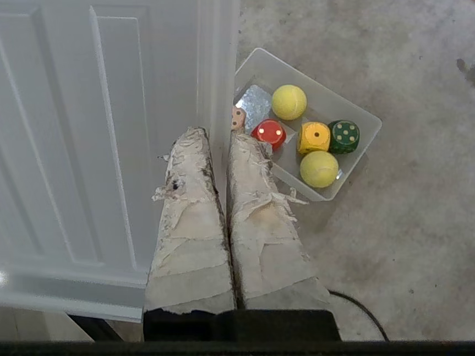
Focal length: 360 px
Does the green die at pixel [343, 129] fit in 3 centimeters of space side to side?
No.

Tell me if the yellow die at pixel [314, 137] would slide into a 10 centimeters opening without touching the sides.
Yes.

